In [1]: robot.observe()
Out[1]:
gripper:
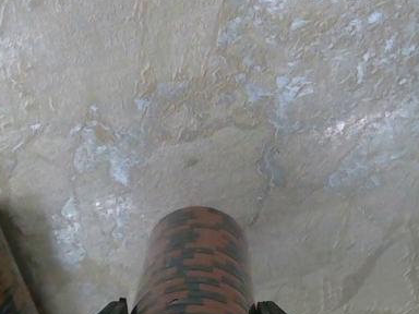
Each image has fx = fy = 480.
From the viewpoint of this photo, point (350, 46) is sixteen centimetres away.
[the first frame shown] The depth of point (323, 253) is nineteen centimetres.
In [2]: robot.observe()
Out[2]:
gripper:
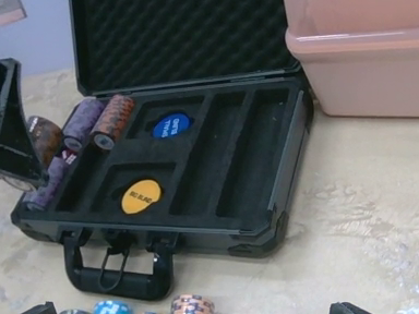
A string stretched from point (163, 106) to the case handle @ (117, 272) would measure twenty-three centimetres.
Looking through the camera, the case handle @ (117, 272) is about forty-eight centimetres away.
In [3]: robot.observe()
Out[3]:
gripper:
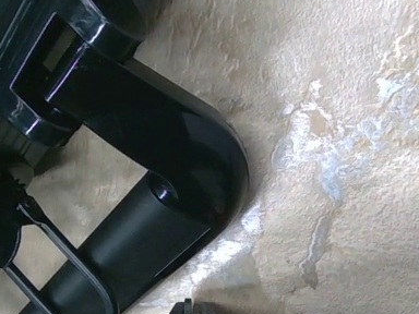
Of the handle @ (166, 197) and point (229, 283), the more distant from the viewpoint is point (229, 283).
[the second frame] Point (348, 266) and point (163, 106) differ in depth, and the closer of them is point (348, 266).
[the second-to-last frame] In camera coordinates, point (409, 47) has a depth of forty-two centimetres.
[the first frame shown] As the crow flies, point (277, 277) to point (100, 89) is ten centimetres.
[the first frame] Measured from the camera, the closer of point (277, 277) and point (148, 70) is point (148, 70).
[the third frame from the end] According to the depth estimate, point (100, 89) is sixteen centimetres from the camera.
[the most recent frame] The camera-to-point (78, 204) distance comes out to seventeen centimetres.
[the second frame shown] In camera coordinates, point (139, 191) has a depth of fifty-three centimetres.
